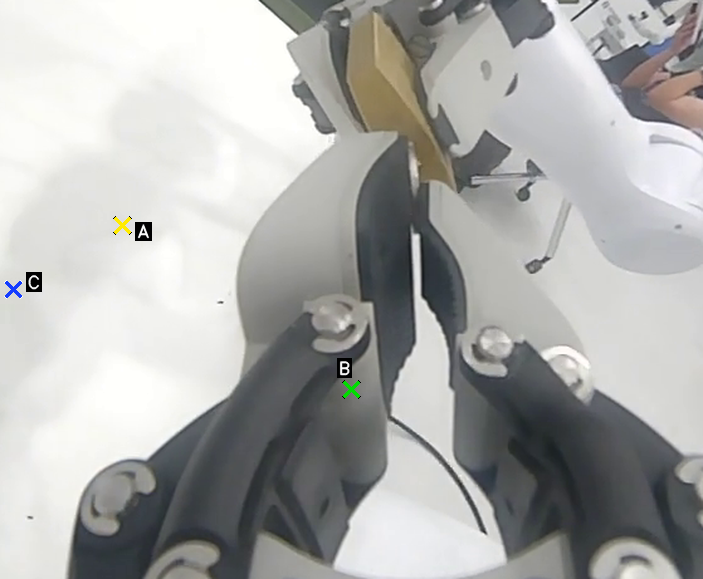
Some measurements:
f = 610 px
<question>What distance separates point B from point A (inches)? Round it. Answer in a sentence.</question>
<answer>The distance separating point B and point A is roughly 13in.</answer>
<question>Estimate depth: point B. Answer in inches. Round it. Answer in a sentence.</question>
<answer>In camera coordinates, point B has a depth of 4in.</answer>
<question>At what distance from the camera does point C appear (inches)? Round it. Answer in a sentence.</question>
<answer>From where the picture was taken, point C is about 13in away.</answer>
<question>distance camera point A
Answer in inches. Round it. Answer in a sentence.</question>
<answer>Point A sits 15in from the camera.</answer>
